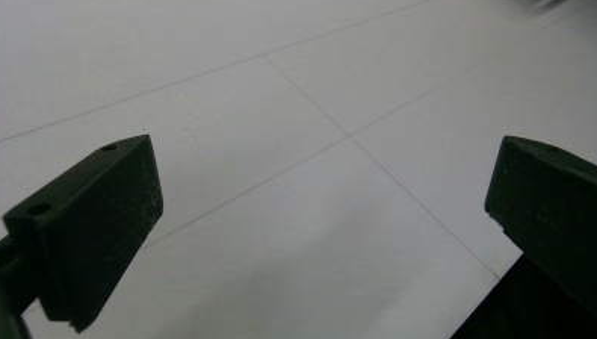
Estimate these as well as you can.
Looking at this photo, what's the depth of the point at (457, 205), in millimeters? 178 mm
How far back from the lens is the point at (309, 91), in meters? 0.219 m
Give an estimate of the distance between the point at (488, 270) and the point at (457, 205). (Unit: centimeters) 3.7 cm
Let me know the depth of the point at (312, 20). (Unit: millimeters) 274 mm
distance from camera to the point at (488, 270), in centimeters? 15.7 cm
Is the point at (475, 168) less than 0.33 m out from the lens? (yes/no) Yes
